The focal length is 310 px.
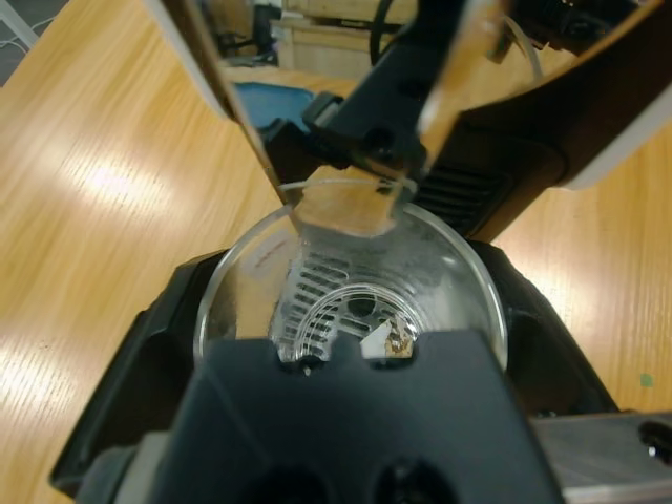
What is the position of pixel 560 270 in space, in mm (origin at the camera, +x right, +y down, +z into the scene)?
(129, -1, 184)

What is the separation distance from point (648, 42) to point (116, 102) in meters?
0.324

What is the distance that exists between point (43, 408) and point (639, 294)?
0.358 m

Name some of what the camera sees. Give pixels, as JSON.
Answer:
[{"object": "glass cup", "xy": [353, 305]}]

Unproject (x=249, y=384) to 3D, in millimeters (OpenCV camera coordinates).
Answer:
(-16, 19, 52)

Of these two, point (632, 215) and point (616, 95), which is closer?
point (616, 95)

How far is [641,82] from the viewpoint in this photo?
1.86 inches

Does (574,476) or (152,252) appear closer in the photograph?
(574,476)

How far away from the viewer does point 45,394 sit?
184 mm

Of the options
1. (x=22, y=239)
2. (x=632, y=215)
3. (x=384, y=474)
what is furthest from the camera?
(x=22, y=239)

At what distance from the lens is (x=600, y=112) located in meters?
0.055

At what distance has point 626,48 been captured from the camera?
0.143 ft

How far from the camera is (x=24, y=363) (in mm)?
190

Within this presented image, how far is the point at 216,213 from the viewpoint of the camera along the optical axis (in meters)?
0.212

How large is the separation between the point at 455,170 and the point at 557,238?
0.148m

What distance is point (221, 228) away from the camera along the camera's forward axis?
0.209 m

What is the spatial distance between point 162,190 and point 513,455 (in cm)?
24.9

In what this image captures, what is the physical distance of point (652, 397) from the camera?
161mm
